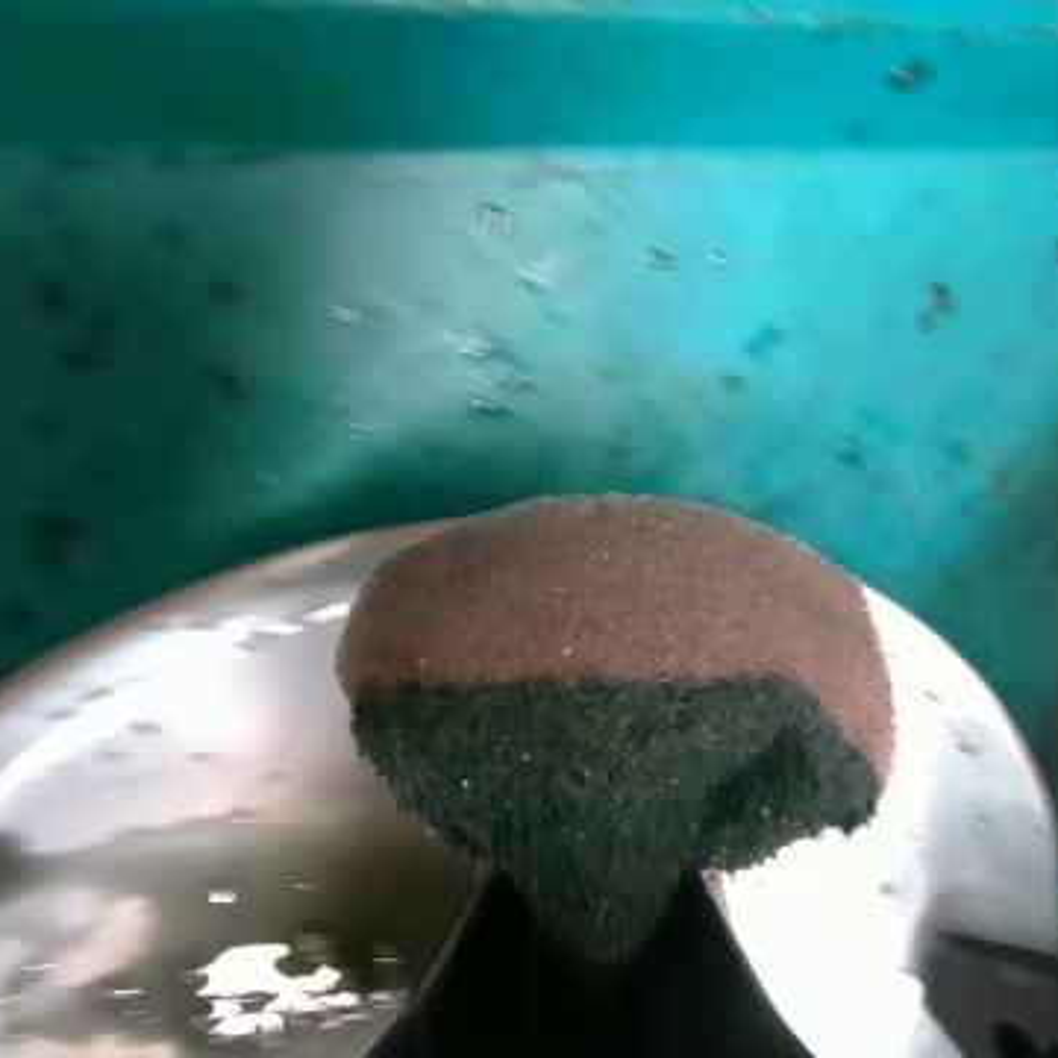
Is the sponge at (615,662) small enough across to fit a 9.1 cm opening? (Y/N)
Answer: Y
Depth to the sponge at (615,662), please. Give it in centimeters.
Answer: 7.4 cm
